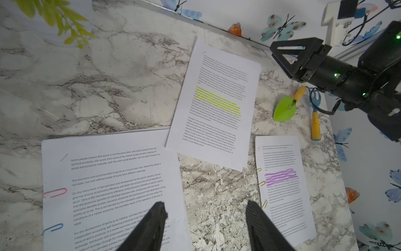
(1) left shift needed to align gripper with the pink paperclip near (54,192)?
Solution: Yes
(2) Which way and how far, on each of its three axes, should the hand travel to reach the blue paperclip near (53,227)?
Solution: Left 22.7 cm; down 13.4 cm; forward 6.4 cm
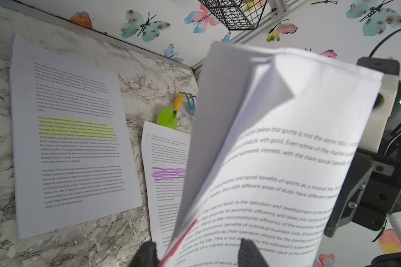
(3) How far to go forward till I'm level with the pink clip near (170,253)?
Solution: 1.0 cm
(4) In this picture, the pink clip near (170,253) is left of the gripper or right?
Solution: Left
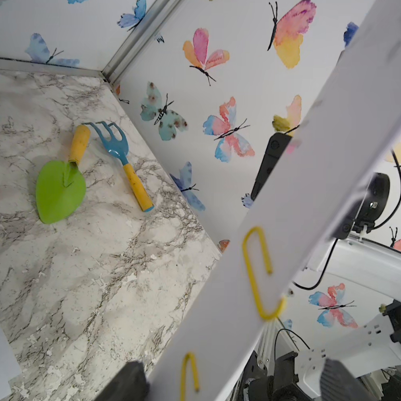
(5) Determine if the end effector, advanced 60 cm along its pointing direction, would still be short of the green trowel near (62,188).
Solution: No
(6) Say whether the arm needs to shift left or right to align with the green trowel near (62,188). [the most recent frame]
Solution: Left
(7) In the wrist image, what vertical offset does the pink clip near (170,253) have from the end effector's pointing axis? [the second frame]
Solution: Down 1.7 cm
